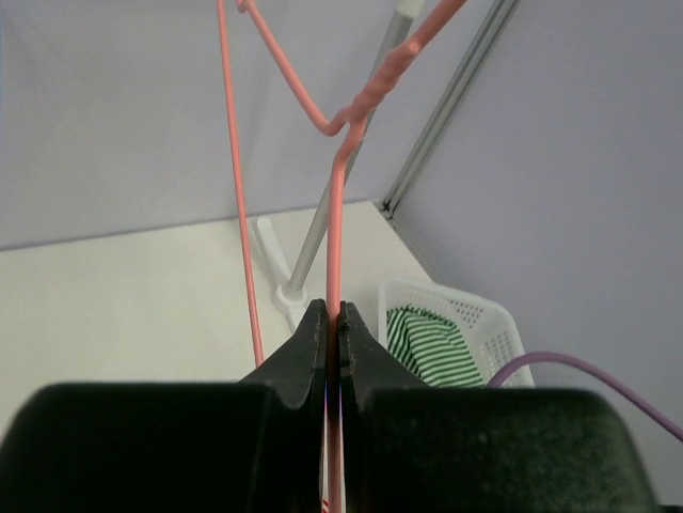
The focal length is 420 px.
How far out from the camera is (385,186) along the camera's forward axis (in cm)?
101.3

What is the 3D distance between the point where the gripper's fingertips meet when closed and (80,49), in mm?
500

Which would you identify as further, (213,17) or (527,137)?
(527,137)

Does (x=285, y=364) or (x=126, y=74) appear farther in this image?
(x=126, y=74)

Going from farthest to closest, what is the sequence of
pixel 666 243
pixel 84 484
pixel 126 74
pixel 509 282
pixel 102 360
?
pixel 509 282 → pixel 666 243 → pixel 102 360 → pixel 126 74 → pixel 84 484

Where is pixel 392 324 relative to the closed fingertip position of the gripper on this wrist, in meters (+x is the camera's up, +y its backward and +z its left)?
(-0.084, -0.525, -0.081)

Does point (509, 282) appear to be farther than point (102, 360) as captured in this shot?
Yes

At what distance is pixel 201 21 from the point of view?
19.94 inches

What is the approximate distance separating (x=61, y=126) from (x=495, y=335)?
73.4 centimetres

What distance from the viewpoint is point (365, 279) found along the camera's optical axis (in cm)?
83.1

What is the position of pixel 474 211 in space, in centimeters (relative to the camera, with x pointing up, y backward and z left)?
(10.4, -87.6, -27.7)

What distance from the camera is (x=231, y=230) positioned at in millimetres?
792

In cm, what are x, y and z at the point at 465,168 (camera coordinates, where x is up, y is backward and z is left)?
(19.3, -87.2, -25.8)

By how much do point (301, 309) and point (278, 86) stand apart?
1.171 ft

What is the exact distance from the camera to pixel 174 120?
0.590 m

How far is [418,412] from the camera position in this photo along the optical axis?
0.034 meters

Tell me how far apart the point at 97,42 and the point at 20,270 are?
1.141 feet

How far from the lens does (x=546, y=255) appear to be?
0.769 metres

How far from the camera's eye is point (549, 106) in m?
0.716

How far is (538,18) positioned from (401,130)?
307 millimetres

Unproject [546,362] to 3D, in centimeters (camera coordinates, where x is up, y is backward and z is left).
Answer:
(-20.0, -80.8, -39.9)

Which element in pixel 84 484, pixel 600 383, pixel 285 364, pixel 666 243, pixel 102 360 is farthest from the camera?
pixel 600 383

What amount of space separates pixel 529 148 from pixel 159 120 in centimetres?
62.5

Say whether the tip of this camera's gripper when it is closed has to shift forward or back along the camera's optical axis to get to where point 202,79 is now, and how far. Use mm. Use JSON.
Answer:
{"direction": "forward", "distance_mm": 416}

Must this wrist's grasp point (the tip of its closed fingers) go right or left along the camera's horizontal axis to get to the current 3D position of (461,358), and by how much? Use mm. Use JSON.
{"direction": "right", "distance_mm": 191}

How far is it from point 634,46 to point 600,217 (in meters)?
0.255

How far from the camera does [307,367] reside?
0.088m
